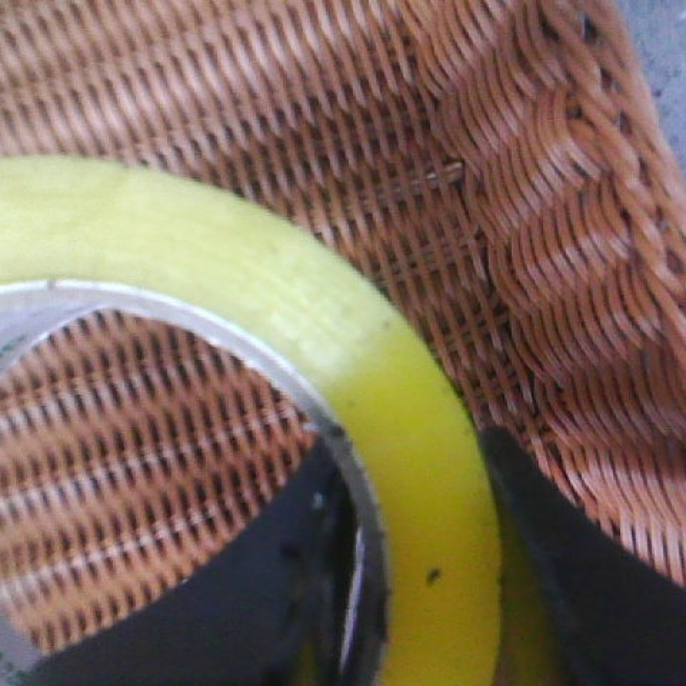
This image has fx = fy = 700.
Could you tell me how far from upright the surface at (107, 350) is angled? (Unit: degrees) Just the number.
84
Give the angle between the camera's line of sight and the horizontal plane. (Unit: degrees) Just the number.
85
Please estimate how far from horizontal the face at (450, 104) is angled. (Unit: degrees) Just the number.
55
